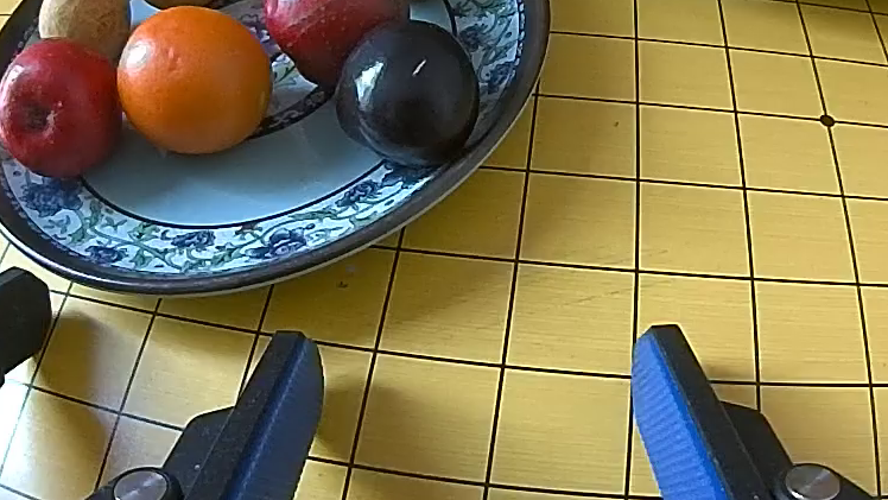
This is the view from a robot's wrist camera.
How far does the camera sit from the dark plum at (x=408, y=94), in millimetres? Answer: From the lens, the dark plum at (x=408, y=94) is about 134 millimetres away.
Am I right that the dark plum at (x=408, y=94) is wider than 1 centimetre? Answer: Yes
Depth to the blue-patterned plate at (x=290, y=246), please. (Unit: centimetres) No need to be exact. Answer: Seen from the camera, the blue-patterned plate at (x=290, y=246) lies at a depth of 13 centimetres.
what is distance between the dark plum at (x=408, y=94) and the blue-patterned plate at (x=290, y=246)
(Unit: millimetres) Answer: The 3D distance between the dark plum at (x=408, y=94) and the blue-patterned plate at (x=290, y=246) comes to 36 millimetres.
